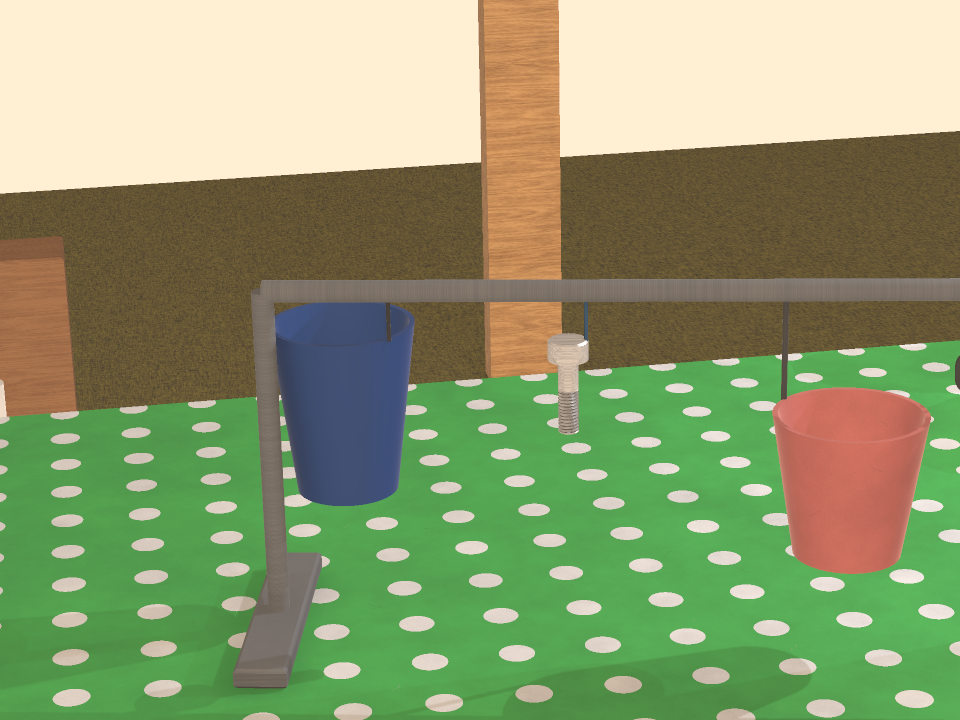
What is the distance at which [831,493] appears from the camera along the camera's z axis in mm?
1246

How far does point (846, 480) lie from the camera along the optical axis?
1239 mm

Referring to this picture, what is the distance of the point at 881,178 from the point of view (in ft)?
18.93

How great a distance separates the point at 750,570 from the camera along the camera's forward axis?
1.42 metres

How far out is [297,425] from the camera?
4.328 ft

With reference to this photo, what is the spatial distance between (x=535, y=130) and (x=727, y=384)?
8.483 feet

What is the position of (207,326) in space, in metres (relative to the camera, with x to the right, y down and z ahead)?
(-0.563, -0.069, 4.788)

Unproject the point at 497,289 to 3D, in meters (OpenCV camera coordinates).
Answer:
(0.010, -0.039, 1.276)

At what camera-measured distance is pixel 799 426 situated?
130.0 cm

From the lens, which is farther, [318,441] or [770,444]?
[770,444]

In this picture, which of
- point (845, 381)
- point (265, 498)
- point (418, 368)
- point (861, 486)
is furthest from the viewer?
point (418, 368)

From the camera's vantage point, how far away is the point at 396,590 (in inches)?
55.16

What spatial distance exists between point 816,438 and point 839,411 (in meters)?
0.08

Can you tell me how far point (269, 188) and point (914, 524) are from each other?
4432 millimetres

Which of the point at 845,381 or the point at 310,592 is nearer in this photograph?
the point at 310,592

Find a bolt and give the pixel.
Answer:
[568, 363]

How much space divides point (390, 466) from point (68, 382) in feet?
7.87

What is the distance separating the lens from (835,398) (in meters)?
1.31
